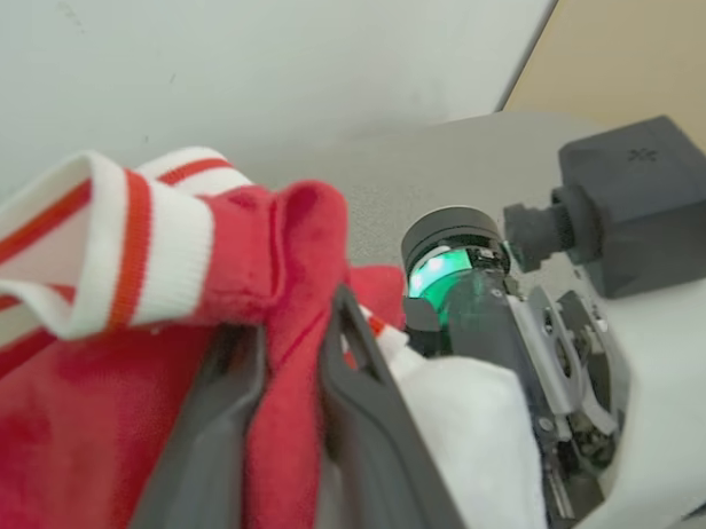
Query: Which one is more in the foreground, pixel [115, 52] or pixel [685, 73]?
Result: Pixel [115, 52].
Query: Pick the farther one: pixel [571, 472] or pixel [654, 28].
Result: Pixel [654, 28].
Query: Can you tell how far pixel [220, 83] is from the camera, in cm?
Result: 85.0 centimeters.
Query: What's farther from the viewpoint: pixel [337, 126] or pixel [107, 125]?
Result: Pixel [337, 126].
